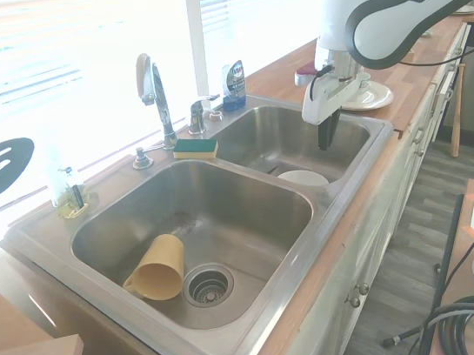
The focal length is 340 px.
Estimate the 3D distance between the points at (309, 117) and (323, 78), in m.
0.074
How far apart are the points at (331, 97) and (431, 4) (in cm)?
23.1
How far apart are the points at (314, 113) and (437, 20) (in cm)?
23.6
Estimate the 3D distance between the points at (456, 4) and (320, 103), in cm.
24.2
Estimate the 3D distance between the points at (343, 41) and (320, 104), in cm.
11.5
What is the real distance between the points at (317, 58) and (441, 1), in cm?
23.6
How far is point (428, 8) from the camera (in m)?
0.445
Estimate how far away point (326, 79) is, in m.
0.618
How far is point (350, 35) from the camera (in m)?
0.508
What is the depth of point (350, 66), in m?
0.616
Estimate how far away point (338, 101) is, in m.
0.678
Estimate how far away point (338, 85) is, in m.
0.657
